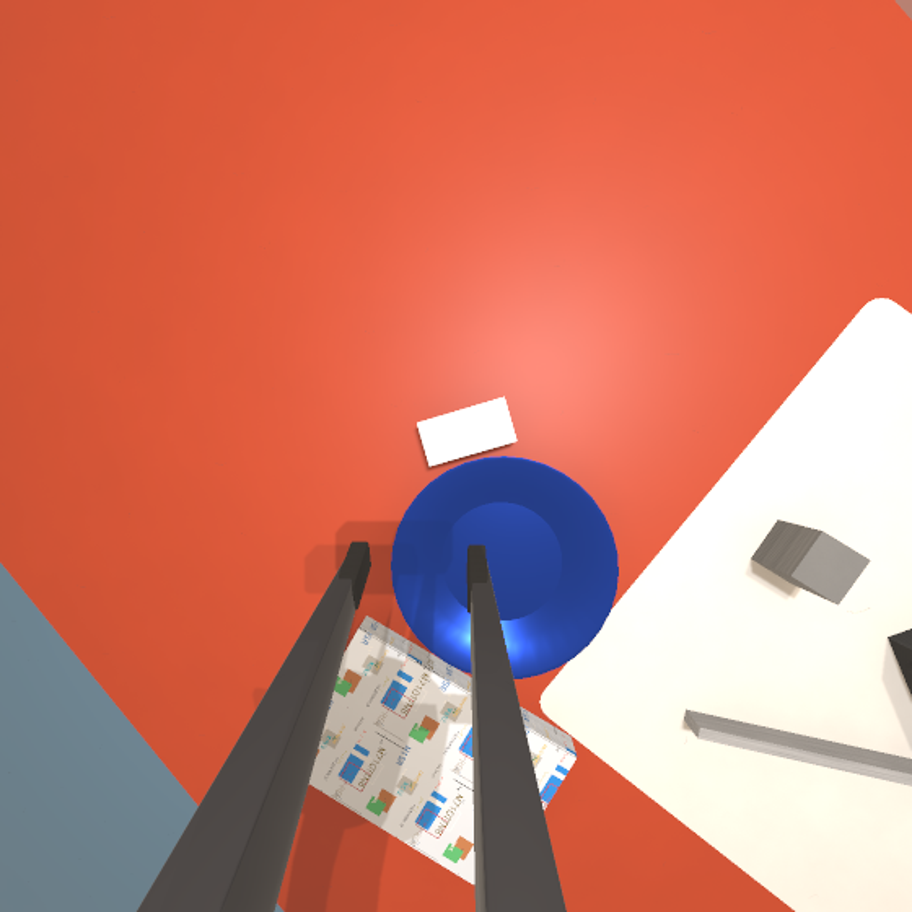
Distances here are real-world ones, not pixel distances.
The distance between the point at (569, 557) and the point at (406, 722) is 17.2cm.
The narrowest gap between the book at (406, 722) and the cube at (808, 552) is 19.2cm.
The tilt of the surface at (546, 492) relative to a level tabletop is 27 degrees.
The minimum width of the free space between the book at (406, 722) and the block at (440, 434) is 13.1cm.
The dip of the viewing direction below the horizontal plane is 86 degrees.
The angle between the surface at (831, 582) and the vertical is 90 degrees.
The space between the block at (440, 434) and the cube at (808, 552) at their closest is 19.4cm.
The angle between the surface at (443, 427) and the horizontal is 0 degrees.
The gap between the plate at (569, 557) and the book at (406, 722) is 1.2cm.
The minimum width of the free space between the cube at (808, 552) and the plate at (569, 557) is 10.2cm.
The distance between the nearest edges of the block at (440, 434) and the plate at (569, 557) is 0.5cm.
